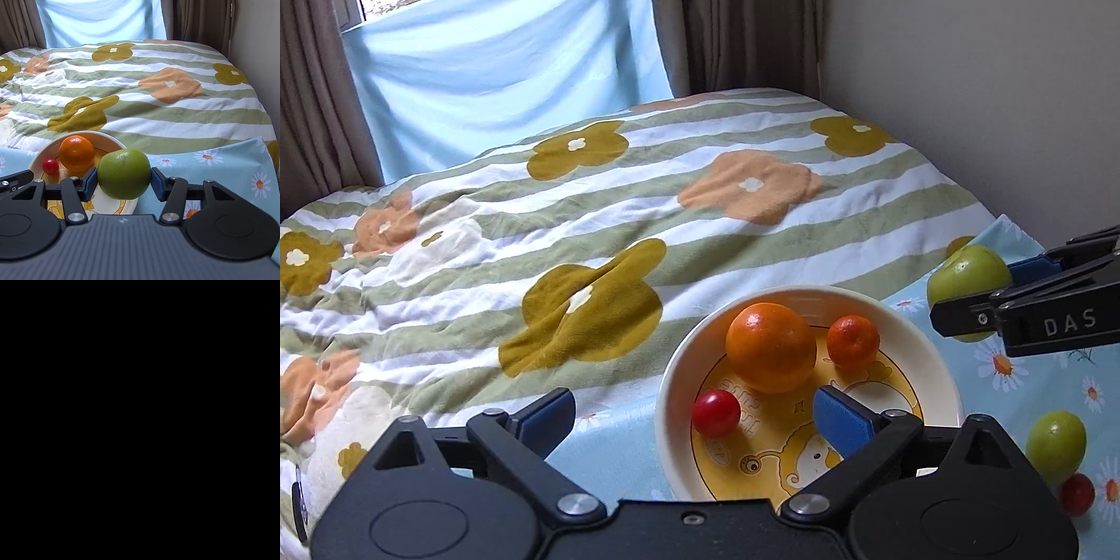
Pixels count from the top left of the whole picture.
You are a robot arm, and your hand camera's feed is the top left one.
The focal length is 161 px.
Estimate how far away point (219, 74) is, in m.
0.70
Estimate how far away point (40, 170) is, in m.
0.27
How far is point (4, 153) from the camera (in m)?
0.32
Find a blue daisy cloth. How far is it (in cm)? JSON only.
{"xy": [228, 163], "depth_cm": 25.2}
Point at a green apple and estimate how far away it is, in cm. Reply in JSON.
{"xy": [124, 173], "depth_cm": 11.8}
